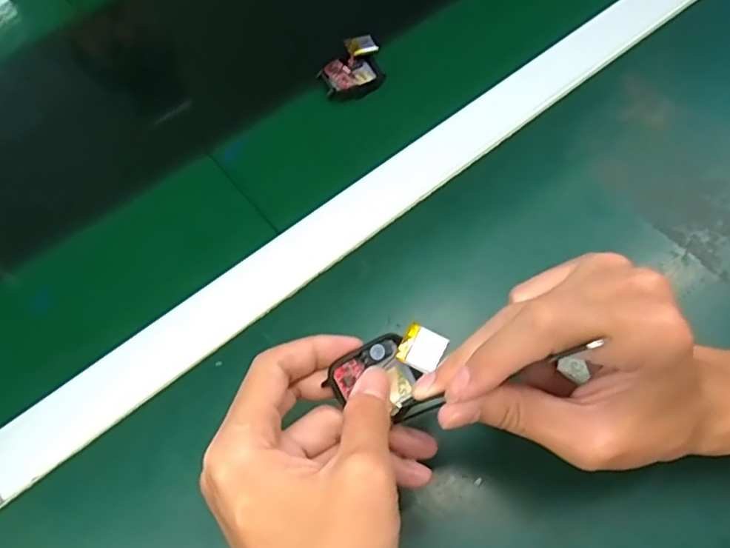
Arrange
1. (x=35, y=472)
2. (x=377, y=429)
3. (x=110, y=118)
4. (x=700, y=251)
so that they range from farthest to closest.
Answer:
(x=110, y=118) → (x=700, y=251) → (x=35, y=472) → (x=377, y=429)

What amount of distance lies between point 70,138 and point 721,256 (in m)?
0.979

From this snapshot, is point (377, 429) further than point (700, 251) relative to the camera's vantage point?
No

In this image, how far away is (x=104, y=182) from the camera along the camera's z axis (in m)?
1.033

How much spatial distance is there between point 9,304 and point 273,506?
270 millimetres

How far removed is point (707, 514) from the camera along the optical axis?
29.3 centimetres

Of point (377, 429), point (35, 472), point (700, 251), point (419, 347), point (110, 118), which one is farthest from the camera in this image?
point (110, 118)

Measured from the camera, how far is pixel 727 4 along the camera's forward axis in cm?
45.6

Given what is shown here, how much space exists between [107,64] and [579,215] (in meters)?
0.902

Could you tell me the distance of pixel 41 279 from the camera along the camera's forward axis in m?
0.382

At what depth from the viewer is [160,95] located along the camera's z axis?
1081mm

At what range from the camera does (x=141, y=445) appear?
317 mm

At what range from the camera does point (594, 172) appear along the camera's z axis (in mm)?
395

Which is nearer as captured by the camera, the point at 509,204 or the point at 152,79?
the point at 509,204

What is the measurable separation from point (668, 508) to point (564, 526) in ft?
0.183

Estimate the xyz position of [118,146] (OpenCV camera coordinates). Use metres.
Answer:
(-0.457, -0.236, 1.046)

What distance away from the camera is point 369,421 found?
24.2 cm

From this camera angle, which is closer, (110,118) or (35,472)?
(35,472)

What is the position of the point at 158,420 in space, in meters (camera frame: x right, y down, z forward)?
(-0.119, 0.085, 0.325)

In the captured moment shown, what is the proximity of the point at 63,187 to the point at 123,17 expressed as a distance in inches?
12.18

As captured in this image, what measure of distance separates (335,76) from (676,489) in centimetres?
35.5

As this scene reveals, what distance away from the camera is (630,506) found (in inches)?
11.66

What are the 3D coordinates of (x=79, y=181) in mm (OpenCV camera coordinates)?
(-505, -163, 997)
